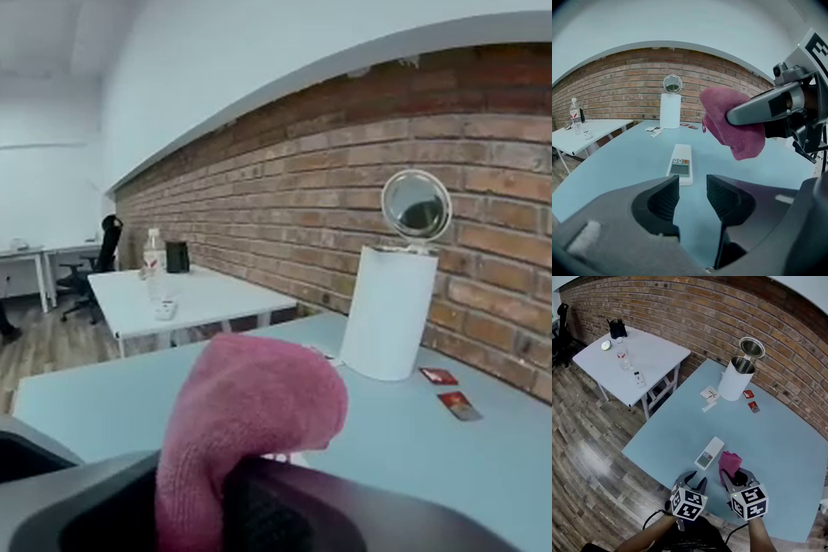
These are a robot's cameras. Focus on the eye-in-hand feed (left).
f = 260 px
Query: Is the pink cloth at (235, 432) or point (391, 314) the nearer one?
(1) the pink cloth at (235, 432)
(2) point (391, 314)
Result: (1) the pink cloth at (235, 432)
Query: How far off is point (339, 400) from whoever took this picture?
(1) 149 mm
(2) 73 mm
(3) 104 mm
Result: (3) 104 mm
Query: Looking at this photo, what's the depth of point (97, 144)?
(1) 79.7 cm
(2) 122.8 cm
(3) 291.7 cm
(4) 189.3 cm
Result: (3) 291.7 cm
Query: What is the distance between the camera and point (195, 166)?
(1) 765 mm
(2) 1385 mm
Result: (2) 1385 mm
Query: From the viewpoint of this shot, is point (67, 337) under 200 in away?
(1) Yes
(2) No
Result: (1) Yes
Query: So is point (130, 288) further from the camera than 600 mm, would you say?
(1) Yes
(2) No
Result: (1) Yes
